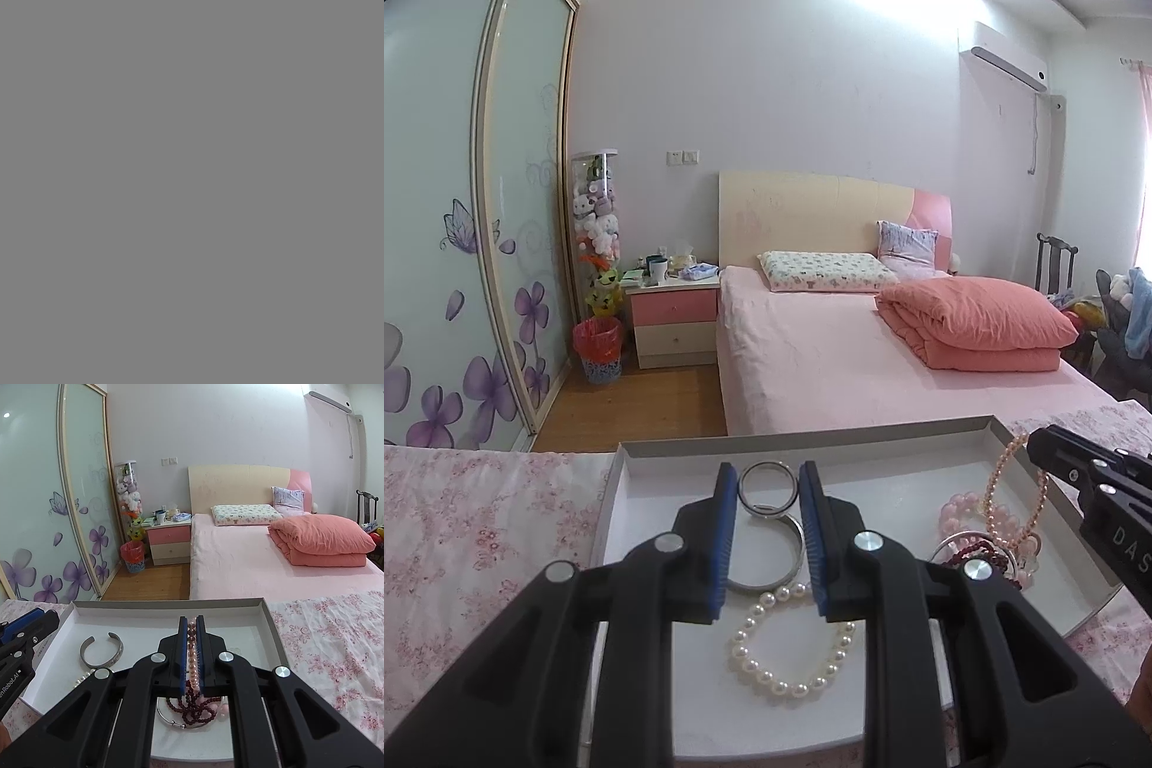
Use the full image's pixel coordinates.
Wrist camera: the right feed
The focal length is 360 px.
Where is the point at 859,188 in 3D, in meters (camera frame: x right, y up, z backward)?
(0.531, 1.138, -1.853)

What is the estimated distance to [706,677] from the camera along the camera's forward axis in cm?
13.9

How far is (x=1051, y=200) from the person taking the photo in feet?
6.654

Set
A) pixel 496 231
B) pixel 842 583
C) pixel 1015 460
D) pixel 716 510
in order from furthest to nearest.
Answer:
pixel 496 231
pixel 1015 460
pixel 716 510
pixel 842 583

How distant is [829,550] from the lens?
0.078 metres

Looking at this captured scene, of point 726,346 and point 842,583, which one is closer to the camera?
point 842,583

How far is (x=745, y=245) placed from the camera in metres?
1.907

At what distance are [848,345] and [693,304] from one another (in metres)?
0.873

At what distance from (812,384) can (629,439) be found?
840 millimetres

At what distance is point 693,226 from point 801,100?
0.986m

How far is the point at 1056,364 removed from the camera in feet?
3.596

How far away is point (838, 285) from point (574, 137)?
1.681 m

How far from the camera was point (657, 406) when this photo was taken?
5.279 feet

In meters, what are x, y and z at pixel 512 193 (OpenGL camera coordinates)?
(-1.050, 0.788, -1.062)

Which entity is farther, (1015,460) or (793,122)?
(793,122)

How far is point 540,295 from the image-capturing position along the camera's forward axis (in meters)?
1.463

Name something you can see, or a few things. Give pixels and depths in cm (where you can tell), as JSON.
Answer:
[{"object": "white pearl bracelet", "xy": [771, 668]}, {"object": "silver ring bangle", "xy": [767, 488]}, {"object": "larger silver bangle", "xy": [797, 550]}, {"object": "shallow white box", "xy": [811, 440], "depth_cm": 27.3}]

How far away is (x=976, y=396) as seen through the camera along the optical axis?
978mm
